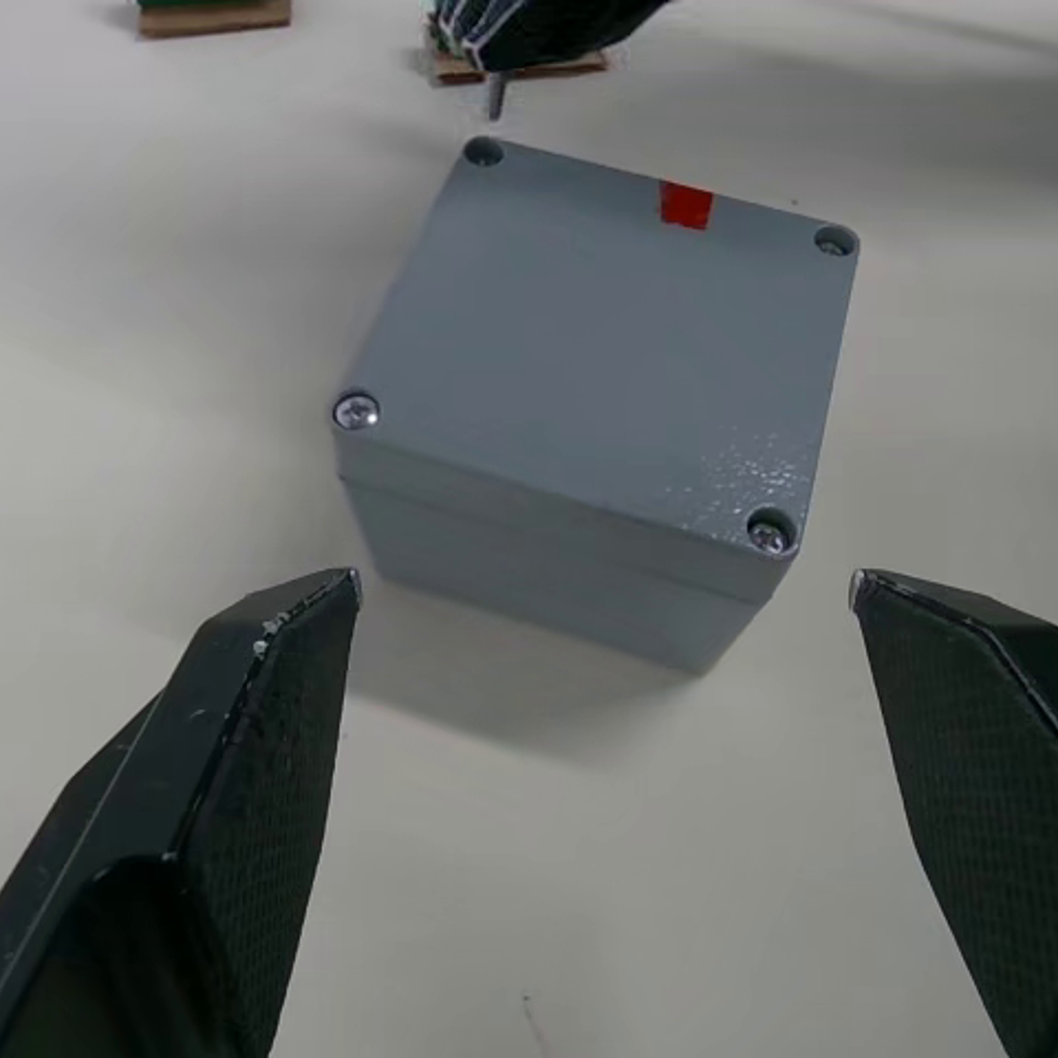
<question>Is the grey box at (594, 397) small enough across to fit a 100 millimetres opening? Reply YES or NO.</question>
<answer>YES</answer>
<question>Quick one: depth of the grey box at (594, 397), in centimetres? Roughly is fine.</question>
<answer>About 14 centimetres.</answer>
